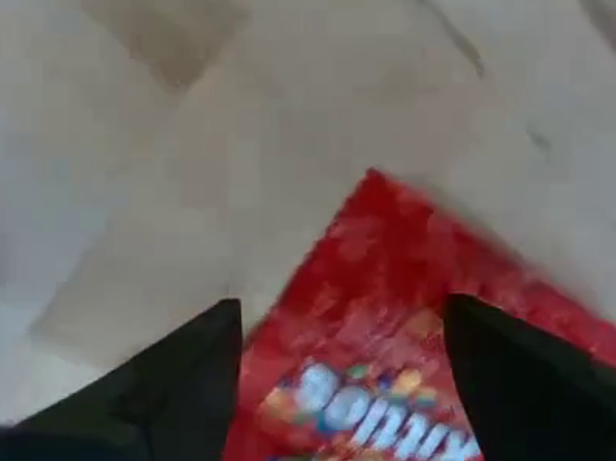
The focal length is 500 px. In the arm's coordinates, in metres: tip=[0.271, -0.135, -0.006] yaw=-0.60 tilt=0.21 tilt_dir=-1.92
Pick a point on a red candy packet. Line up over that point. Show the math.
Red candy packet: pixel (429, 345)
Spot straight below the gripper: (348, 318)
Offset right in the image ≈ 0.020 m
Offset up in the image ≈ -0.009 m
Image right, in the arm's axes = (cos(yaw), sin(yaw)) = (cos(-0.60), sin(-0.60)) = (0.825, -0.565)
Image up, in the arm's axes = (-sin(yaw), cos(yaw)) = (0.565, 0.825)
Move = offset right × image right + offset up × image up = 0.020 × (0.825, -0.565) + (-0.009) × (0.565, 0.825) = (0.011, -0.019) m
New position = tip + move = (0.271, -0.135) + (0.011, -0.019) = (0.282, -0.154) m
Distance to move = √(0.011² + (-0.019)²) = 0.022 m
Already lined up (within 0.02 m)? 0.022 ≥ 0.02, so no
